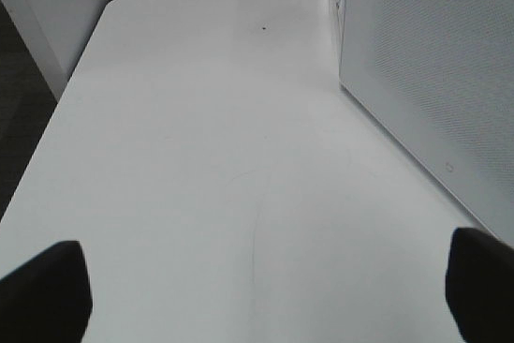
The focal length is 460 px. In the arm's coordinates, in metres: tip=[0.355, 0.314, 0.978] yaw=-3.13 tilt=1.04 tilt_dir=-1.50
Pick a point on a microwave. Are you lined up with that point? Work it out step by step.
Microwave: pixel (458, 82)
Spot straight below the gripper: below the picture
Gap right in the picture ≈ 0.138 m
Gap up in the picture ≈ 0.224 m
Picture right, in the arm's axes = (cos(yaw), sin(yaw)) = (cos(-3.13), sin(-3.13)) = (-1.000, -0.012)
Picture up, in the arm's axes = (-sin(yaw), cos(yaw)) = (0.012, -1.000)
Move = gap right × picture right + gap up × picture up = 0.138 × (-1.000, -0.012) + 0.224 × (0.012, -1.000) = (-0.135, -0.226) m
New position = tip + move = (0.355, 0.314) + (-0.135, -0.226) = (0.220, 0.088) m
Distance to move = √((-0.135)² + (-0.226)²) = 0.263 m
Lined up (within 0.02 m)? 0.263 ≥ 0.02, so no
